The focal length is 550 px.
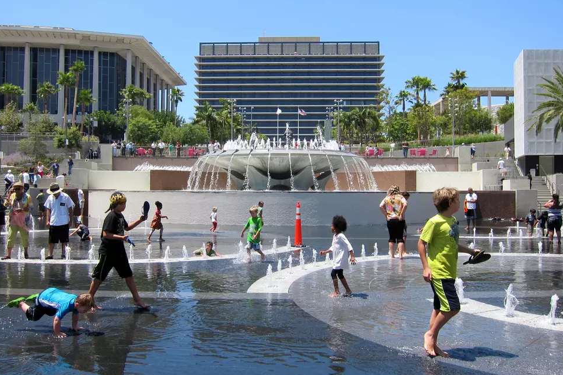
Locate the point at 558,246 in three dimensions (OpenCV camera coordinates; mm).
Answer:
(7008, 1490, 14199)

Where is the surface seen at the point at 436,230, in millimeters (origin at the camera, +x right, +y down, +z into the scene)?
(1360, 379, 4915)

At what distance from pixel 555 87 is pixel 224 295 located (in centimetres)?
3507

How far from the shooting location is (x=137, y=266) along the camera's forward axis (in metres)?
10.2

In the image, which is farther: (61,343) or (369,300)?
(369,300)

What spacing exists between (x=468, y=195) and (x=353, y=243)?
8.00 metres

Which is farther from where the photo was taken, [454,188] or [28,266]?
[28,266]

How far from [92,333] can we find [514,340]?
412cm

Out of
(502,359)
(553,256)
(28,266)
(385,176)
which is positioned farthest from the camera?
(385,176)

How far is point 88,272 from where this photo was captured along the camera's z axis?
941 centimetres

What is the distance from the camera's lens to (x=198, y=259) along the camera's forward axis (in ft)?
36.5

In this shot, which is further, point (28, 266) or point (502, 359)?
point (28, 266)

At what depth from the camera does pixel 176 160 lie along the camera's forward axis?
48.0 meters

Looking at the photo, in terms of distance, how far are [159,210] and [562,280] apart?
31.9 feet

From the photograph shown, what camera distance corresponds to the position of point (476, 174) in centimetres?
3597

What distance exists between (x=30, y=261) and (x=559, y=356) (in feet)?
30.7

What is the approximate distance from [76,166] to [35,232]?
79.8ft

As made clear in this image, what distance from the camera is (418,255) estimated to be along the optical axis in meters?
12.0

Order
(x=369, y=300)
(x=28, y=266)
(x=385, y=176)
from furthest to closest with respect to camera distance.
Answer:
(x=385, y=176), (x=28, y=266), (x=369, y=300)

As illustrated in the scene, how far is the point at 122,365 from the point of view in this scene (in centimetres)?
450

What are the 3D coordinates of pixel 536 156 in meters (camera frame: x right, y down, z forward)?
(18.16, -2.19, 39.87)

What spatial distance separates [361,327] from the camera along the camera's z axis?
582 centimetres

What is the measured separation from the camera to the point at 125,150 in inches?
1888
